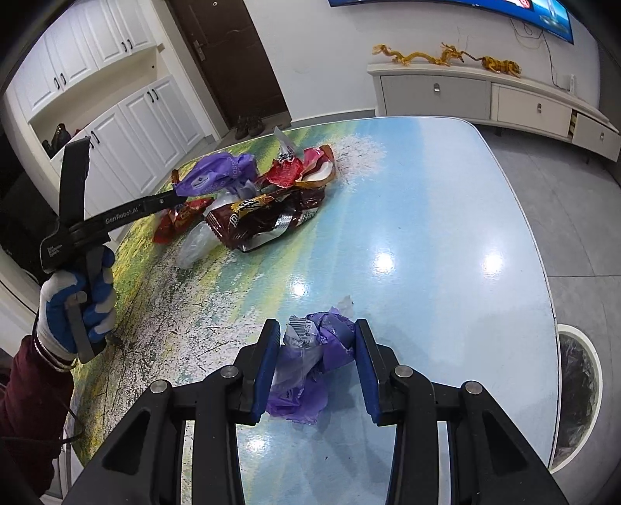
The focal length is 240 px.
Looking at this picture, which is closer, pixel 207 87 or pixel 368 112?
pixel 368 112

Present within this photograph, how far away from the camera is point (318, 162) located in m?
0.215

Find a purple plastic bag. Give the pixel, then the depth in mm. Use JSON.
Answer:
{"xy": [221, 173], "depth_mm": 205}

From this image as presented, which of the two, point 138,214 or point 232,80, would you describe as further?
point 232,80

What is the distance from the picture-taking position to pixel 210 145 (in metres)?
2.038

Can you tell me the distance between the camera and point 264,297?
17.4 centimetres

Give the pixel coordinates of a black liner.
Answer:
(578, 389)

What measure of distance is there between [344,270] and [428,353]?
0.263ft

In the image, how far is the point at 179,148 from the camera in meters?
1.788

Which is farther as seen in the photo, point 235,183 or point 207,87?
point 207,87

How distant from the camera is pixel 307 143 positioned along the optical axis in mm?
309

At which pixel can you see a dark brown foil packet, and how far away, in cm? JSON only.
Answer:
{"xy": [264, 222], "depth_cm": 19.0}

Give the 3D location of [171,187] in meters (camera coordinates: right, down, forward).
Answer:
(-0.288, -0.154, 0.397)

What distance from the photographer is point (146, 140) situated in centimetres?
141.7

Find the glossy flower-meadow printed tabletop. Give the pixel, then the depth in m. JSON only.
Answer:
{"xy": [427, 202], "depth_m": 0.183}

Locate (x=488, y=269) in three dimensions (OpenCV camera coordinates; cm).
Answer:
(11.9, 0.3, 13.4)

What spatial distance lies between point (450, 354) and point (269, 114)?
246.1 cm

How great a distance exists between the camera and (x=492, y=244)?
143 millimetres

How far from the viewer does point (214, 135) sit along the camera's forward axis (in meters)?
2.047

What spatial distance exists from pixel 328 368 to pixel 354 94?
158.1 cm

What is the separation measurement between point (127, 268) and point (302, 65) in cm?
149.0
